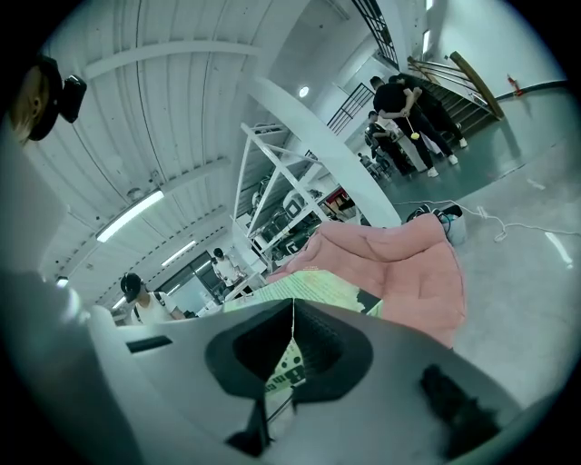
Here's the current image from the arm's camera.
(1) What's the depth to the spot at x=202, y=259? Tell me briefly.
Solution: Roughly 4.66 meters.
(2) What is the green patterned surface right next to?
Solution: It is right next to the pink padded seat.
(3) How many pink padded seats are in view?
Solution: There is one pink padded seat.
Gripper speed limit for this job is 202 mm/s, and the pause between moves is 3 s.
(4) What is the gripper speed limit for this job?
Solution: 202 mm/s
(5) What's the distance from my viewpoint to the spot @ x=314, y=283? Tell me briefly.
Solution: 0.25 meters.
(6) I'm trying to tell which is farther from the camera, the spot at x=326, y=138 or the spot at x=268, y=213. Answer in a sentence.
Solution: It's the spot at x=268, y=213.
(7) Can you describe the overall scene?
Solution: This is a tilted, wide-angle view of a large indoor space with a ribbed white ceiling, strip lights and a staircase. A pink padded seat and a green patterned surface are near the gripper, and several people are in the background.
